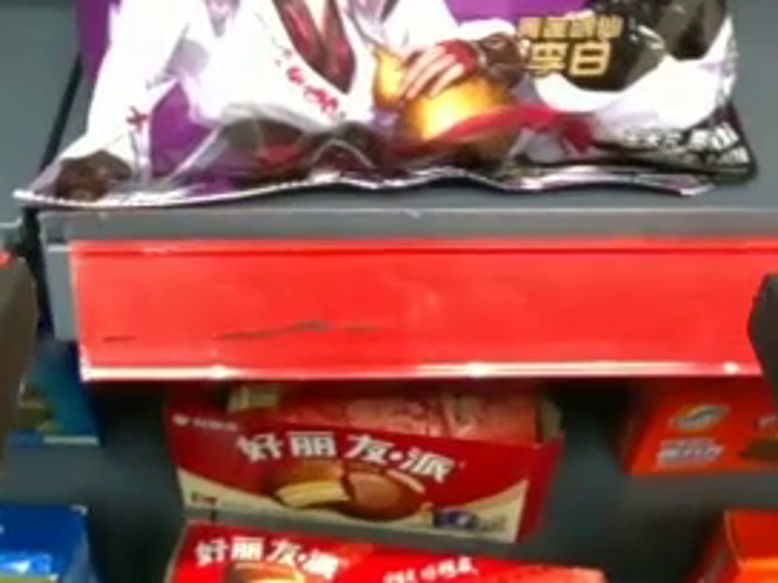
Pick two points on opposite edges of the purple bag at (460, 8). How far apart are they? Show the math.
Real size ≈ 15.5 cm
Edges: (81, 8), (725, 8)
Size in the image = 725 − 81 = 644 px
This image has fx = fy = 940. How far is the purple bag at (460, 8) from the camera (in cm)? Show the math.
Depth = focal length × real size ÷ size in the image = 940 × 15.5 ÷ 644 = 22.6 cm
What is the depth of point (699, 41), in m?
0.225
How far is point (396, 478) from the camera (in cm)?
57.0
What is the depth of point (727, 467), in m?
0.634
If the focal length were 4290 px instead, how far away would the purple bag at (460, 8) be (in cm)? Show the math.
Depth = focal length × real size ÷ size in the image = 4290 × 15.5 ÷ 644 = 103.3 cm
